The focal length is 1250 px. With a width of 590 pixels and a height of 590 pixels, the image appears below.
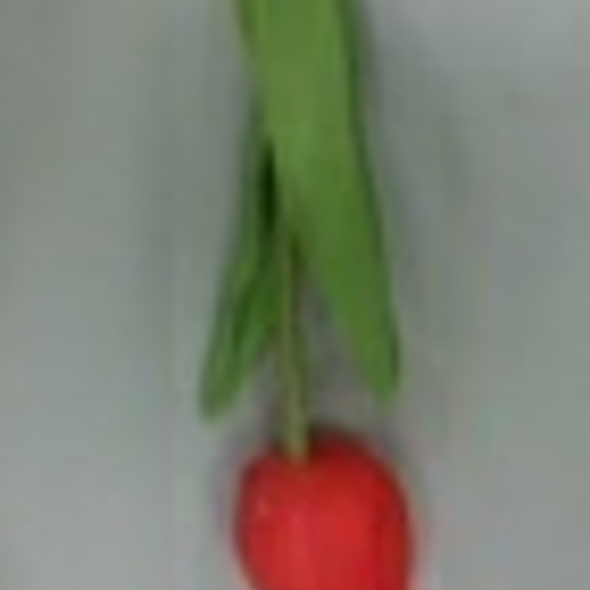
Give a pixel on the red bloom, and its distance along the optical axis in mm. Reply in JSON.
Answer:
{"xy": [328, 552], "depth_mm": 225}

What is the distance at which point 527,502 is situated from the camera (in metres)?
0.25

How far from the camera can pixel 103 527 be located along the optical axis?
25.7 cm

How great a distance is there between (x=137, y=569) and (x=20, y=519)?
25mm

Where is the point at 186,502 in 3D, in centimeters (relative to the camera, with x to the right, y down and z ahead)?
(-2.2, 4.2, 25.4)

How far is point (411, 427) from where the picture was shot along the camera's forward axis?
0.805 feet

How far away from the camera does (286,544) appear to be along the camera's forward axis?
0.23 meters

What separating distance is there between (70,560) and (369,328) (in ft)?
0.31

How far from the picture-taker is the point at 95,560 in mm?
260

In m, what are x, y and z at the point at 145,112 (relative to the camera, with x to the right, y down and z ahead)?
(-0.027, -0.032, 0.232)

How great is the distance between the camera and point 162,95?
23.1cm

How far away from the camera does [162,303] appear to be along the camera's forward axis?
0.24 metres

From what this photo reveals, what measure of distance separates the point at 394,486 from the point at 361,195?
58 mm

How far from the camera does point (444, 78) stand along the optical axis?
0.741ft

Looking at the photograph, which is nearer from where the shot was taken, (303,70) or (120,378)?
(303,70)

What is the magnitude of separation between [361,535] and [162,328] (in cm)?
5.6

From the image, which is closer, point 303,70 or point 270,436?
point 303,70
